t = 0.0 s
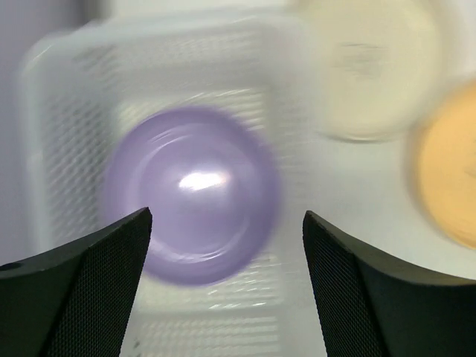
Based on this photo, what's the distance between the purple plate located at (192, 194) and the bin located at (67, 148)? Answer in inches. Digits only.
5.5
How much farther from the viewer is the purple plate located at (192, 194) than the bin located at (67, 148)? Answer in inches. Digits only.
2.4
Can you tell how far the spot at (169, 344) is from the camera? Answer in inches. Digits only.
12.6
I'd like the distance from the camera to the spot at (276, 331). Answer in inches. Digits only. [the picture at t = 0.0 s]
14.3
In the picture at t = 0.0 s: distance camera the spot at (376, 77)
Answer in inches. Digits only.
13.5
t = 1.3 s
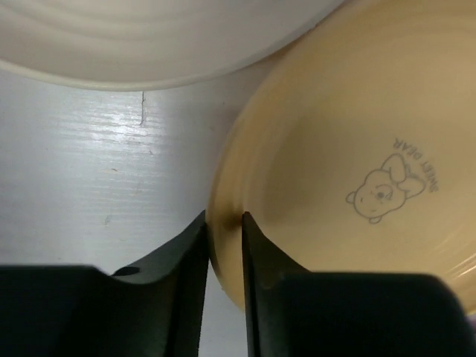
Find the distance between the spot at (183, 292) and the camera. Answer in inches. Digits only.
2.7
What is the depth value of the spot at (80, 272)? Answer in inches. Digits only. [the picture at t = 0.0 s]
3.3
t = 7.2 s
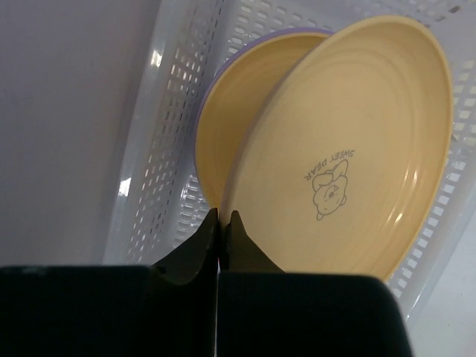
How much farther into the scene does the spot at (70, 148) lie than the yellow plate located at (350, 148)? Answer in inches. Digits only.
2.3
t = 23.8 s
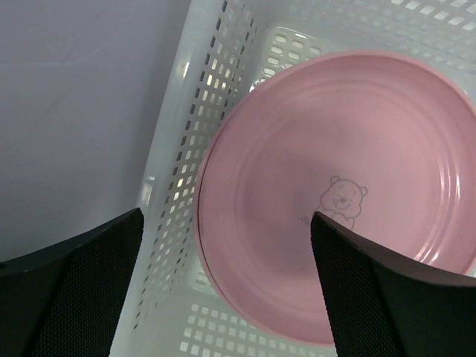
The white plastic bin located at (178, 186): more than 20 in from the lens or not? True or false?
false
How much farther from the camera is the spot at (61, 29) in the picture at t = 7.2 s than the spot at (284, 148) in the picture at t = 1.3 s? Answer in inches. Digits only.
3.8
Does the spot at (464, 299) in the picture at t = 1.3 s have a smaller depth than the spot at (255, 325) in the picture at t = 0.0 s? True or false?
true
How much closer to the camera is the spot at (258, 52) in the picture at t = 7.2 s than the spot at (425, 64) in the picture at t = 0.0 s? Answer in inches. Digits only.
4.4
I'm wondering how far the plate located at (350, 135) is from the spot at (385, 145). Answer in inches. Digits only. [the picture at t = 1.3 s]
0.8
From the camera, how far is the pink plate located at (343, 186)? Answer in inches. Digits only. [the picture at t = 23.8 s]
8.0
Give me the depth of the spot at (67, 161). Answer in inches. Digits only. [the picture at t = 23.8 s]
11.0
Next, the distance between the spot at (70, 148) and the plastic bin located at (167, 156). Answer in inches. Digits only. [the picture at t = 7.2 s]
3.4
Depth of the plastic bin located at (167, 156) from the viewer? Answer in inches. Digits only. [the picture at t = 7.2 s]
9.3
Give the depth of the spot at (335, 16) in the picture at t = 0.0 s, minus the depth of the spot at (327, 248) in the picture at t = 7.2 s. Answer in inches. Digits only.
5.3
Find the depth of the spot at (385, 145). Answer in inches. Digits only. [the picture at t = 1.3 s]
5.4
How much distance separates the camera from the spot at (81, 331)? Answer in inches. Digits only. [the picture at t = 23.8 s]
3.6
